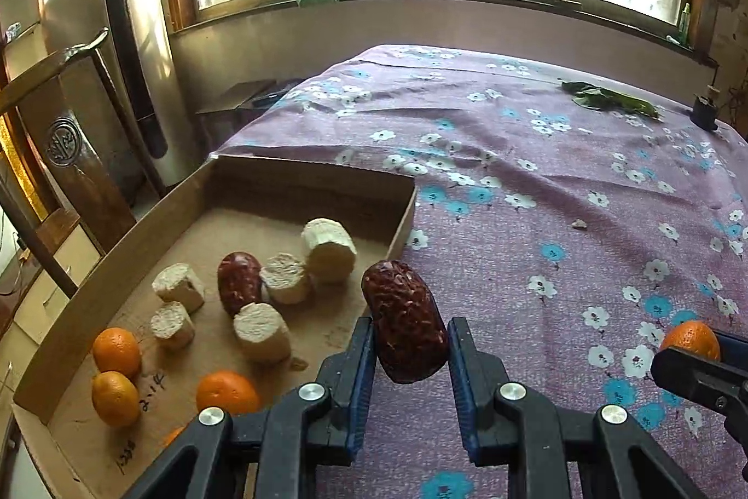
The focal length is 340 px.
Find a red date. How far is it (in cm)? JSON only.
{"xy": [404, 319], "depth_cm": 10.7}
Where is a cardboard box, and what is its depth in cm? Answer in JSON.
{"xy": [304, 176], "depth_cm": 26.4}
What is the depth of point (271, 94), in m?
1.250
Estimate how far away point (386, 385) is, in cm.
16.9
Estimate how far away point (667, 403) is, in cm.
14.5
